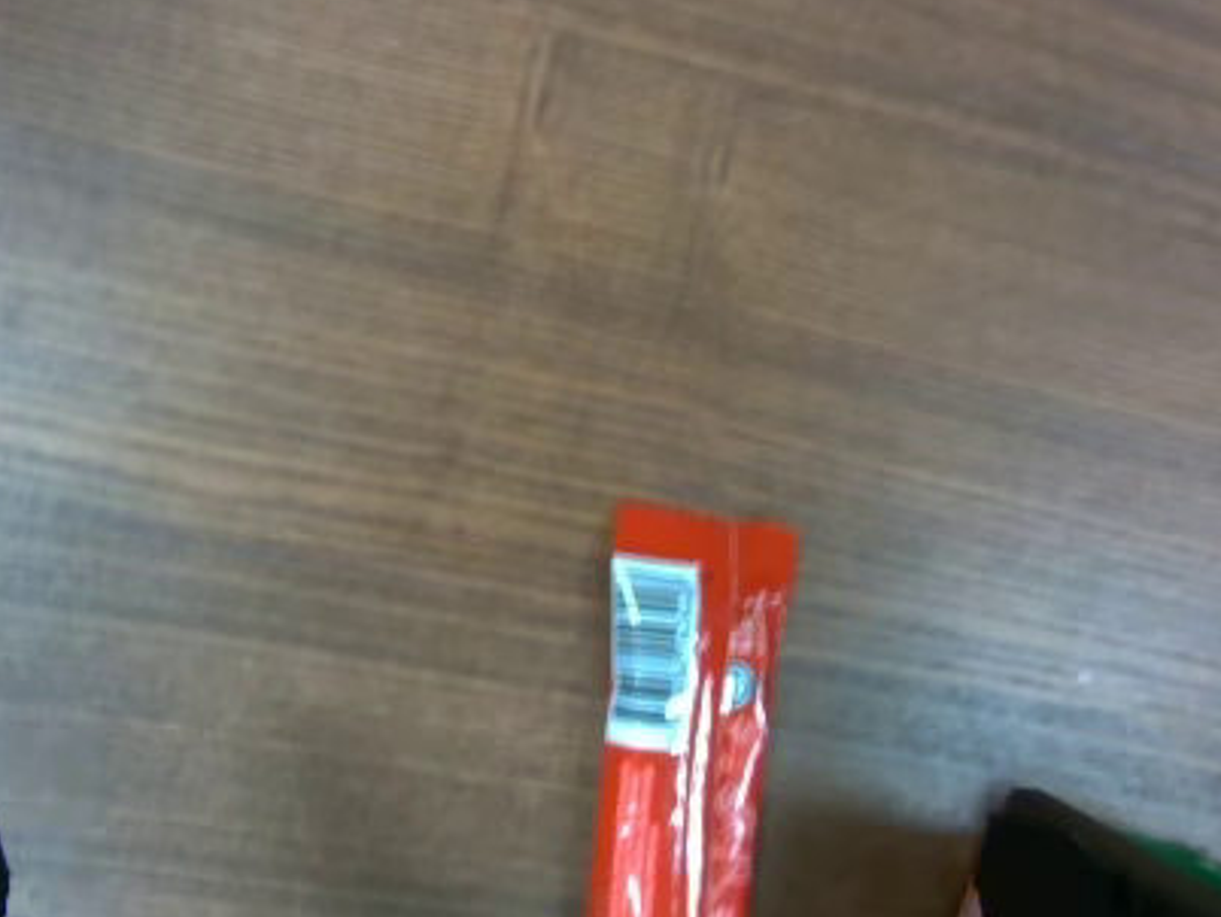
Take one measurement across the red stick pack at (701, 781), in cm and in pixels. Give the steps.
True size ~ 2.9 cm
Opposite edges: (603, 773), (760, 787)
Size in pixels = sqrt((760 - 603)**2 + (787 - 773)**2) = 158 px
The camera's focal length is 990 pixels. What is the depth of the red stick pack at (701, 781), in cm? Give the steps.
Distance = focal length * true size / size in pixels = 990 * 2.9 / 158 = 18.2 cm
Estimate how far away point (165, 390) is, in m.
0.166
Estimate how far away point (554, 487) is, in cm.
17.7
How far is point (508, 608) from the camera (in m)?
0.176
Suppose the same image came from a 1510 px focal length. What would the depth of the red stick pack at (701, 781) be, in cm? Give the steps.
Distance = focal length * true size / size in pixels = 1510 * 2.9 / 158 = 27.7 cm
